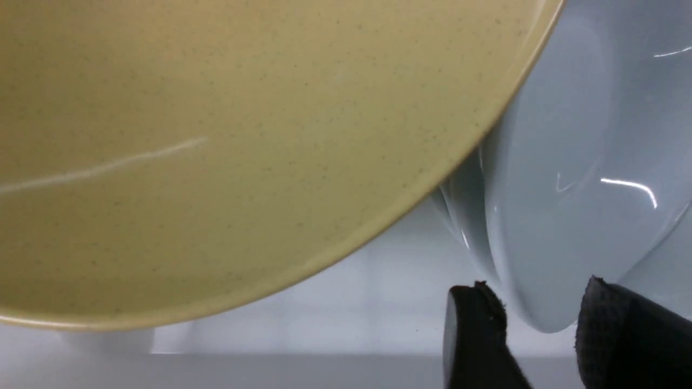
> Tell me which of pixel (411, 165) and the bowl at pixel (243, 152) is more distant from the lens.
bowl at pixel (243, 152)
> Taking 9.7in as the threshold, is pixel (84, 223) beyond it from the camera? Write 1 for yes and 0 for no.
0
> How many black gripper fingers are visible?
There are two black gripper fingers visible.
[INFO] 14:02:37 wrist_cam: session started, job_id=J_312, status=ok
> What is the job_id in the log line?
It is J_312.
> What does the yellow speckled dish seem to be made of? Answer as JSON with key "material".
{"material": "ceramic"}
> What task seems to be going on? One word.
Grasping
